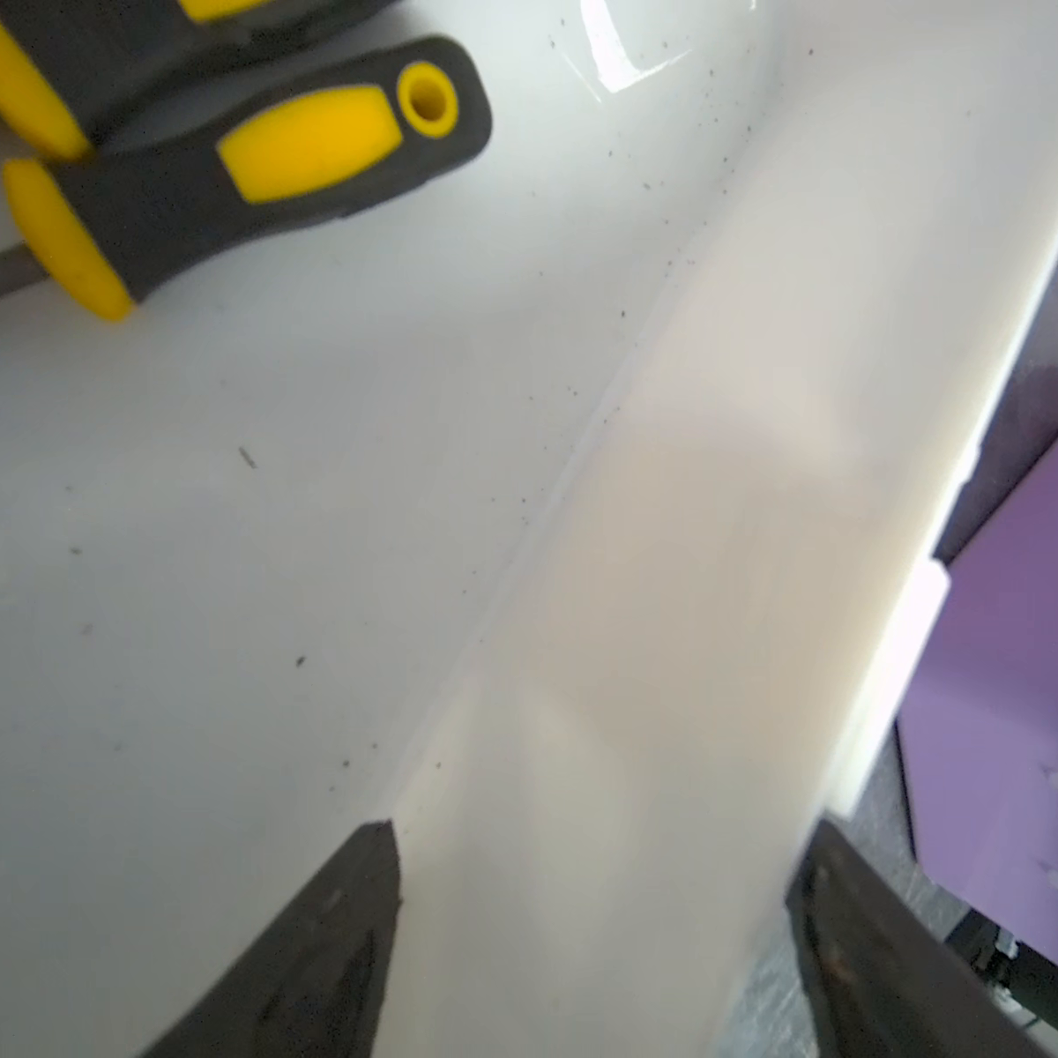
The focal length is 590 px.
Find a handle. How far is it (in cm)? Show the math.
Pixel: (361, 130)
Edges: (32, 250), (490, 111)
Apparent size = √((490 − 32)² + (250 − 111)²) = 479 px
Actual size ≈ 6.5 cm
Depth = focal length × actual size ÷ apparent size = 590 × 6.5 ÷ 479 = 8.0 cm
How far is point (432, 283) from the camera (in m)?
0.107
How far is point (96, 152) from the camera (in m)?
0.074
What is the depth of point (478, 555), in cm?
12.2
